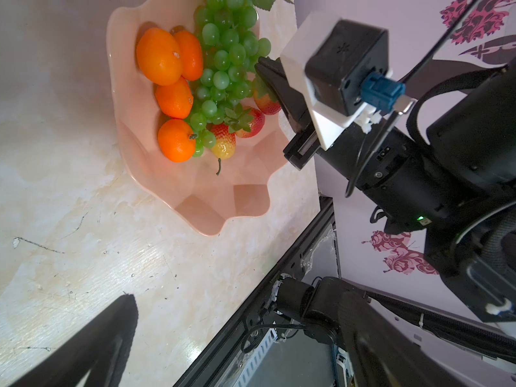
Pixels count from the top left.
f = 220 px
### If an outpainting tool extended the scene outward past the small orange fruit seen at x=159, y=51, away from the strawberry seen at x=255, y=124, which border would grow, left or right?
left

### If a banner gradually covered the image from the top down, which of the strawberry seen at x=255, y=124 or the small orange fruit seen at x=159, y=51 would be hidden first?
the small orange fruit

### Claim one: the strawberry seen at x=255, y=124 sits left of the small orange fruit seen at x=159, y=51. Claim two: the strawberry seen at x=255, y=124 sits right of the small orange fruit seen at x=159, y=51. Which claim is true, the first claim or the second claim?
the second claim

